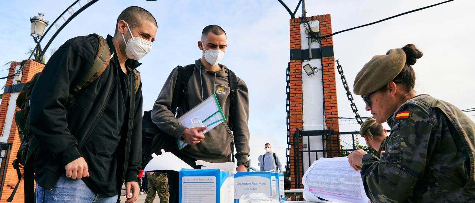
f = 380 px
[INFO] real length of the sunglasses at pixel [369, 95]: 0.16 m.
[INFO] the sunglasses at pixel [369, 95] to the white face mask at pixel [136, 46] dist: 1.00 m.
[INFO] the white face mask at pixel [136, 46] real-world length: 0.17 m.
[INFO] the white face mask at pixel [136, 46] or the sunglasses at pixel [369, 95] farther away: The white face mask.
